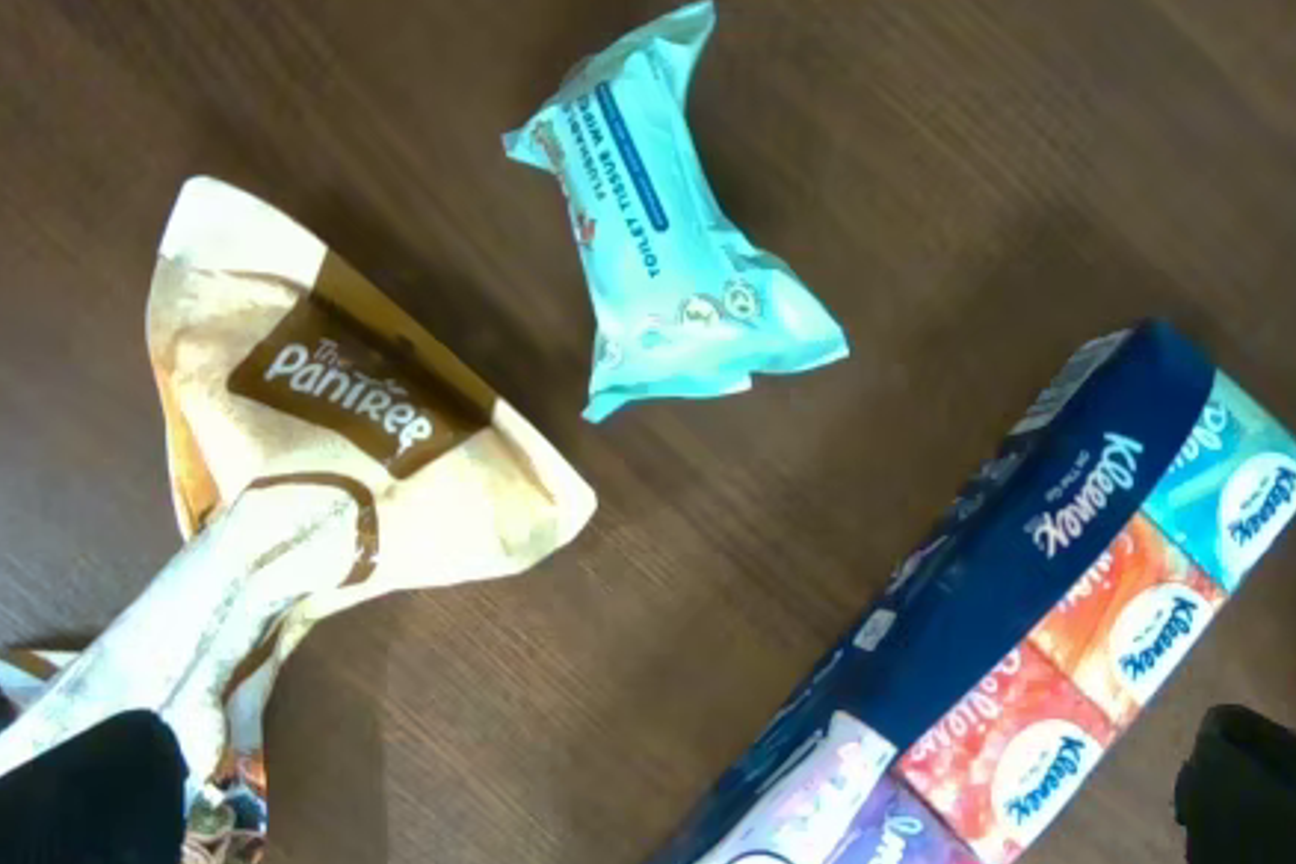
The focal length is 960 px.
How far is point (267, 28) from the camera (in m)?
0.321
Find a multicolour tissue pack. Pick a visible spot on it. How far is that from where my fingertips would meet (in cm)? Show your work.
Where the fingertips would meet: pixel (710, 765), depth ≈ 9.5 cm
Multicolour tissue pack: pixel (918, 761), depth ≈ 26.7 cm
Forward = object depth − fingertip depth = 26.7 − 9.5 = 17.2 cm
Right of the fingertips ≈ 5.6 cm
Down from the fingertips ≈ 6.0 cm
Distance = √(forward² + right² + down²) = √(17.2² + 5.6² + 6.0²) = 19.1 cm
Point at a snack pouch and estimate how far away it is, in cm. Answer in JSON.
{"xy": [368, 480], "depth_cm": 27.1}
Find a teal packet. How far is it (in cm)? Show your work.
Pixel: (708, 318)
Opposite edges: (589, 60), (722, 396)
Apparent size = √((722 − 589)² + (396 − 60)²) = 361 px
Actual size ≈ 11.0 cm
Depth = focal length × actual size ÷ apparent size = 960 × 11.0 ÷ 361 = 29.3 cm
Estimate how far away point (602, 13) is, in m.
0.339
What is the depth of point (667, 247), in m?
0.282
